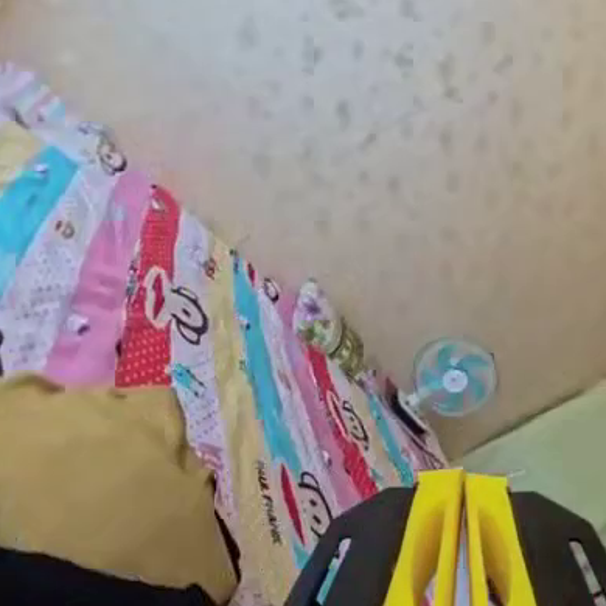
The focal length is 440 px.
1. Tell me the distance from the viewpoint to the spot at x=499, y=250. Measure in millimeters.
1829 mm
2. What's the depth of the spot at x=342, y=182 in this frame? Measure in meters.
1.550 m
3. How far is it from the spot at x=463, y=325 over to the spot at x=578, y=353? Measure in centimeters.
95.8 cm
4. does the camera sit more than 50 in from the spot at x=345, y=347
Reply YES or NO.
YES
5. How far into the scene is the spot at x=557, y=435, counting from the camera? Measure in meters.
2.473 m
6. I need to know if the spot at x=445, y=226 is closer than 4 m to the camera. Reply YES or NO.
YES
